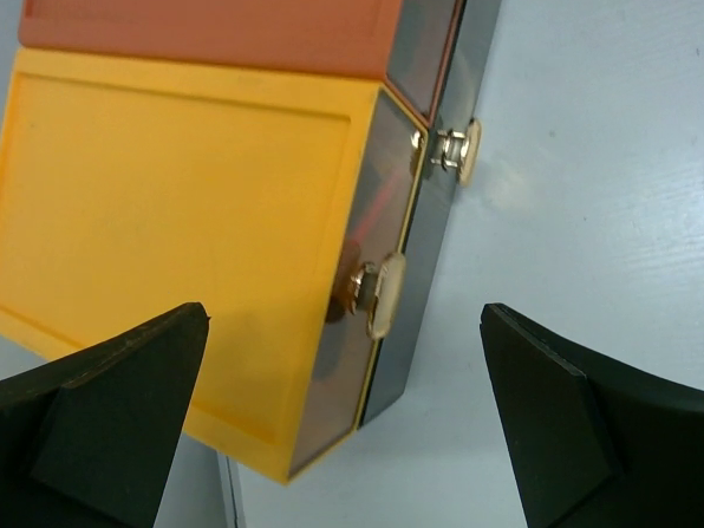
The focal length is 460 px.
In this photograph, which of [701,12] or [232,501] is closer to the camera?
[701,12]

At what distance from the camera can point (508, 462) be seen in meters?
0.288

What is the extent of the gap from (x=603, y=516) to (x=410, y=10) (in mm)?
175

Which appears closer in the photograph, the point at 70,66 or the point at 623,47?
the point at 70,66

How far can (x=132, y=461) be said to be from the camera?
0.105m

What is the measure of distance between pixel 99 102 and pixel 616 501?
10.43 inches

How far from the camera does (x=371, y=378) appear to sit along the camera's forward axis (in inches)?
9.58

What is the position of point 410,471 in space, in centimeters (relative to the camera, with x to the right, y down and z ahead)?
(4.0, 14.2, 31.4)

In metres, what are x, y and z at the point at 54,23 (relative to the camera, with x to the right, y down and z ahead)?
(-0.160, -0.130, 0.249)

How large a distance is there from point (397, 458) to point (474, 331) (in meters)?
0.105

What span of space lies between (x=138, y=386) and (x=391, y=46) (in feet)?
0.467

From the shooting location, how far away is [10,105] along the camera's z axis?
0.262 meters

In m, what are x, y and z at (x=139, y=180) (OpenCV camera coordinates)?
(-0.102, -0.040, 0.222)

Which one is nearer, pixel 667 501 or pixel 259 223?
pixel 667 501

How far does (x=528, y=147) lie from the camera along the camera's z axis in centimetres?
29.0

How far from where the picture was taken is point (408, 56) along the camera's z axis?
7.40 inches

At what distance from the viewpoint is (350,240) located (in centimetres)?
18.2

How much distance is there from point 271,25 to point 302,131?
0.050 meters

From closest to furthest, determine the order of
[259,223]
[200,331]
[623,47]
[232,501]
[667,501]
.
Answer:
[667,501] → [200,331] → [259,223] → [623,47] → [232,501]

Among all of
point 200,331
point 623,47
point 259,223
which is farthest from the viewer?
point 623,47

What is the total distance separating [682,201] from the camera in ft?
0.834

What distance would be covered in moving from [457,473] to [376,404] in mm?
91

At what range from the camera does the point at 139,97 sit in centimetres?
22.3
